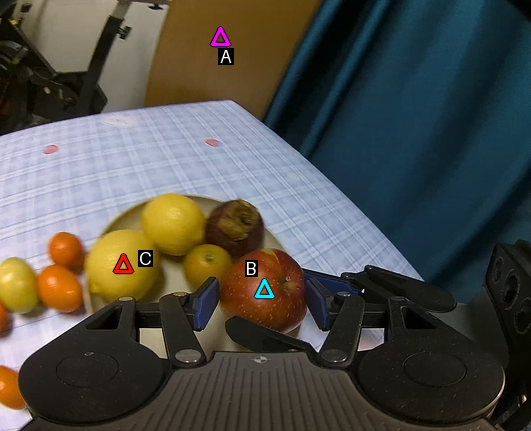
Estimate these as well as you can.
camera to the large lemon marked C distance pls 5.5 inches
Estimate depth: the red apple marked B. 5.0 inches
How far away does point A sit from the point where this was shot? 16.3 inches
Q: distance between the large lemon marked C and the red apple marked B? 3.6 inches
